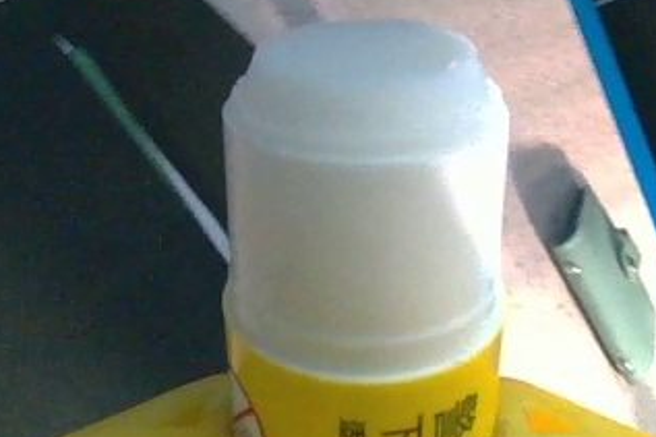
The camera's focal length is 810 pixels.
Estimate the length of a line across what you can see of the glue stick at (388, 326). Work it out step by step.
Physical span ≈ 2.3 cm
Edge pixels: (226, 325), (503, 328)
Apparent span = √((503 − 226)² + (328 − 325)²) = 277 px
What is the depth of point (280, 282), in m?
0.060
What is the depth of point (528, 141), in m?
0.510
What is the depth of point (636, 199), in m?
0.607
